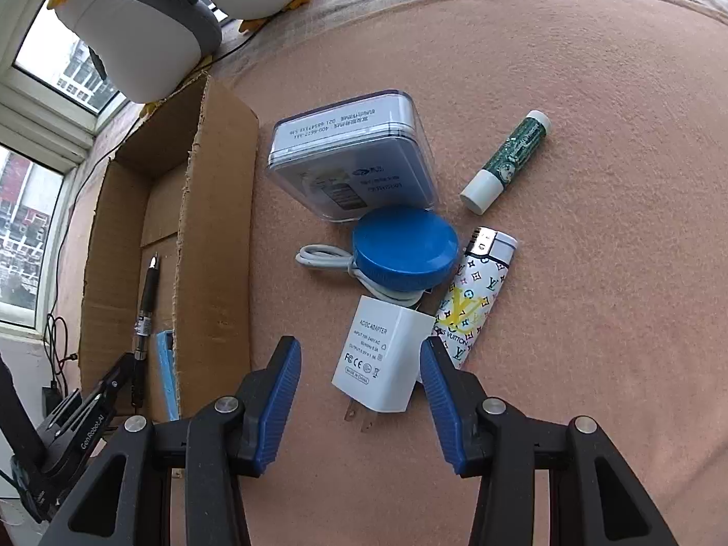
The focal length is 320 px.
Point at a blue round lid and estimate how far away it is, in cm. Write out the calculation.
Position in the image: (402, 247)
Endpoints: (353, 248), (458, 248)
Size in pixels = 458 - 353 = 105 px
Real size ≈ 4.8 cm
Distance from the camera = focal length · real size / size in pixels = 320 · 4.8 / 105 = 14.6 cm
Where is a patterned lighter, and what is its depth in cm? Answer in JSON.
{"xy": [465, 308], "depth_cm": 14.0}
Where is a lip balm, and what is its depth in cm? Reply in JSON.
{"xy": [493, 177], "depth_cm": 14.5}
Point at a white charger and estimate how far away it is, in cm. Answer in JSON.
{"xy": [376, 371], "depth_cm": 12.9}
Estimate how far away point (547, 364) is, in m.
0.128
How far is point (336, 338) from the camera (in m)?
0.172
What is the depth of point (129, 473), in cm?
4.5
